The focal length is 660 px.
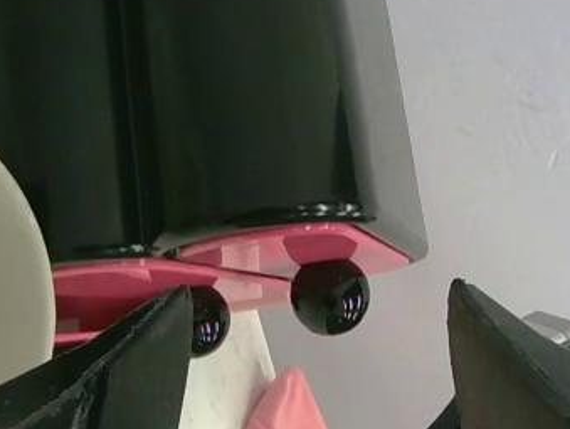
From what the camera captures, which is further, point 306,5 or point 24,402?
point 306,5

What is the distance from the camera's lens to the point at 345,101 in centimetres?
18.4

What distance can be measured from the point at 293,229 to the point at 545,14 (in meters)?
0.47

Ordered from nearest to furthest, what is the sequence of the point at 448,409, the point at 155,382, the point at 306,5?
the point at 155,382 → the point at 306,5 → the point at 448,409

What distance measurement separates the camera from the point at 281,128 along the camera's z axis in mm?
177

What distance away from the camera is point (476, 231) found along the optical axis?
2.028 ft

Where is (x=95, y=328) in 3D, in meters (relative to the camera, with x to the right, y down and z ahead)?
(-0.075, 0.045, 0.264)

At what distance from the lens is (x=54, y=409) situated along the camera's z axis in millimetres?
83

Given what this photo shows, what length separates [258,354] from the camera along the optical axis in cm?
59.4

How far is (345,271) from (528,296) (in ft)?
1.44

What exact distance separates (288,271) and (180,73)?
9.8cm

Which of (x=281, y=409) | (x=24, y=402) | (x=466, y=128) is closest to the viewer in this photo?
(x=24, y=402)

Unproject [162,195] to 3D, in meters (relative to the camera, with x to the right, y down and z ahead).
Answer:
(-0.033, -0.005, 0.181)

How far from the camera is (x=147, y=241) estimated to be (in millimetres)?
187

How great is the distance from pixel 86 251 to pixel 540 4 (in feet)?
1.62

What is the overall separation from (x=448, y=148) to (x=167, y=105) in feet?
1.50

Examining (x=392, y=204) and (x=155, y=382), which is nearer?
(x=155, y=382)

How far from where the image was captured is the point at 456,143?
600 mm

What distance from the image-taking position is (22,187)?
0.19 m

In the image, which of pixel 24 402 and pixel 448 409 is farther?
pixel 448 409

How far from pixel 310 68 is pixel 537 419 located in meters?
0.12

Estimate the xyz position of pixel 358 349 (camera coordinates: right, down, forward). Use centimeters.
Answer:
(7.7, 14.0, 68.1)

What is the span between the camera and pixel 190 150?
179mm
